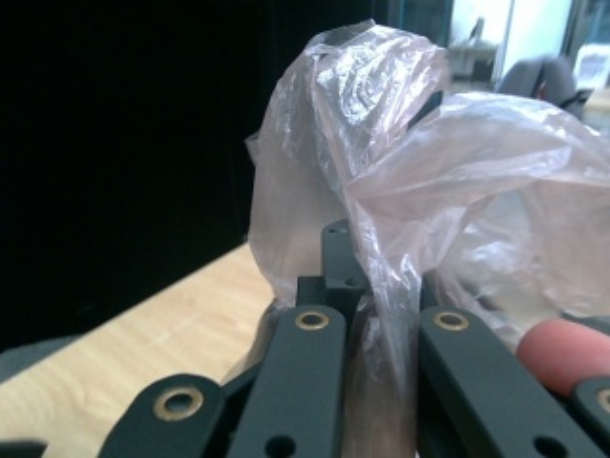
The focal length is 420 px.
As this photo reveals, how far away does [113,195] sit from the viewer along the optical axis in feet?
3.624

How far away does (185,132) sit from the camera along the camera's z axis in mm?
1247

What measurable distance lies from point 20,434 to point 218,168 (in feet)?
3.590

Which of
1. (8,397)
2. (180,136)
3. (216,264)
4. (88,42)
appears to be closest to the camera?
(8,397)

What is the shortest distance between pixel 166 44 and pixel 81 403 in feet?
3.263

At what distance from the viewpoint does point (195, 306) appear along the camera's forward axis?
51.5 cm

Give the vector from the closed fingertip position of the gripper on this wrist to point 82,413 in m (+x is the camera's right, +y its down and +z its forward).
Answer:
(-0.211, 0.157, 0.264)

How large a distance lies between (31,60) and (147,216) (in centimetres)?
46.9

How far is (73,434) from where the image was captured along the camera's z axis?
358 mm

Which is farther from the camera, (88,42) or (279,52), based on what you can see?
(279,52)

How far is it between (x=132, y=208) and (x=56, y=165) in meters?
0.232

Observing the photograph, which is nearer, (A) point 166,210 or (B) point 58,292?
(B) point 58,292

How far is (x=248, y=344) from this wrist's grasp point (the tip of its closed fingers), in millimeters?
368

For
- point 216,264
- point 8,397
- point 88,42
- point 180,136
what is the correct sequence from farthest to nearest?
1. point 180,136
2. point 88,42
3. point 216,264
4. point 8,397

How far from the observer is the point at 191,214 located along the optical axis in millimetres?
1343

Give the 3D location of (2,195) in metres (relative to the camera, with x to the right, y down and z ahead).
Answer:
(-0.641, -0.071, 0.903)

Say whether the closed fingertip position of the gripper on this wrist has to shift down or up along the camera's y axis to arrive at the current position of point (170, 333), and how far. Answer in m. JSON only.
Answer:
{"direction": "down", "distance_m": 0.110}

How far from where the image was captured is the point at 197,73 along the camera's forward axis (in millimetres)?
1222

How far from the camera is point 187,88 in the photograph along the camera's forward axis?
3.974 feet

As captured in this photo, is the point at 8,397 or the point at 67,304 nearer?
the point at 8,397

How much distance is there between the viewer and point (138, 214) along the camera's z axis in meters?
1.182

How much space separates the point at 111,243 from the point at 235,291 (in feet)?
2.405

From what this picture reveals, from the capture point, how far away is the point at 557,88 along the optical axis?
9.937 ft

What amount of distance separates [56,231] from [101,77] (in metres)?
0.384

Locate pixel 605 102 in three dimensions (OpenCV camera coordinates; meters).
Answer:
(0.976, -0.413, 1.295)

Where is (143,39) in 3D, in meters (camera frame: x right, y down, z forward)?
(-0.407, -0.481, 1.063)

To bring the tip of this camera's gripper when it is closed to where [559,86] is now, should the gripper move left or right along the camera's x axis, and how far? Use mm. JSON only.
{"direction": "right", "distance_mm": 1902}
